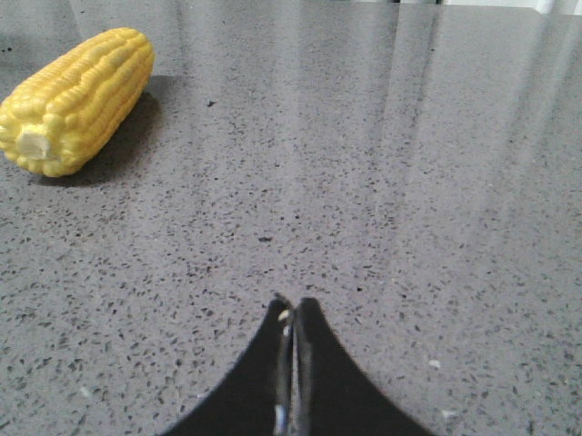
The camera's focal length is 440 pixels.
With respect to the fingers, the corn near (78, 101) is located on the left.
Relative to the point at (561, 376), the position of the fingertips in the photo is higher.
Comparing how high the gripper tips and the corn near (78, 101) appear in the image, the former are lower.
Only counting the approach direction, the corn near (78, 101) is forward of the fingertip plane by 0.132 metres.
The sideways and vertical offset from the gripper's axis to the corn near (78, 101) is 0.107 metres to the left and 0.042 metres up.
